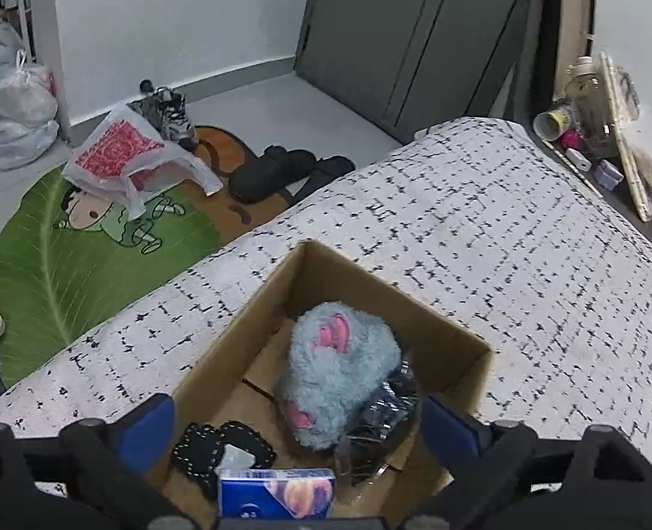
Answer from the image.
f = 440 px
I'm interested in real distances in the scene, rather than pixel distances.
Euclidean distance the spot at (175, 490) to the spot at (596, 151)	897 mm.
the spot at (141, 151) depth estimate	948 mm.
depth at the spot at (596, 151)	743 mm.
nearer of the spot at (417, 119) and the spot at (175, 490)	The spot at (175, 490).
